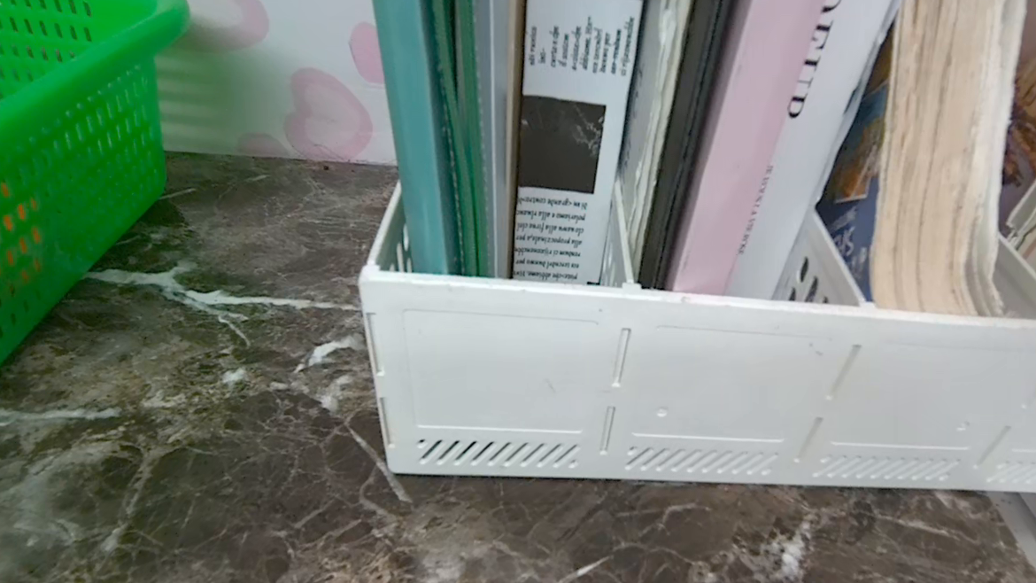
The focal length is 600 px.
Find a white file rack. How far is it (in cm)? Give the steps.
Pixel: (624, 382)
Edges: (808, 484), (819, 221)
Span in the image = √((819 - 808)² + (484 - 221)²) = 263 px
Real span ≈ 10.1 cm
Depth = focal length · real span / span in the image = 600 · 10.1 / 263 = 23.0 cm
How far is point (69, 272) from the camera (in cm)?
27.0
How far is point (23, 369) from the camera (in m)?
0.246
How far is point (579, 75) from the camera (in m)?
0.209
